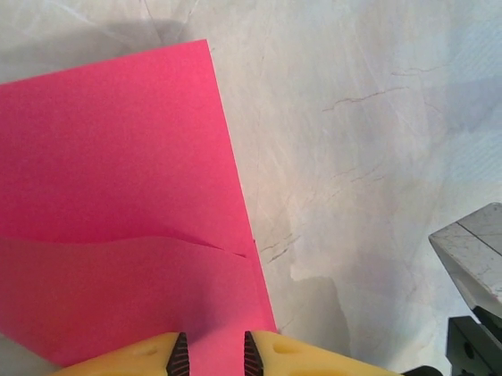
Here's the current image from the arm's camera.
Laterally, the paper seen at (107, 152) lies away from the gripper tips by 23 millimetres to the left.
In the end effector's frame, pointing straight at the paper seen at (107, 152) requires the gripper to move up.
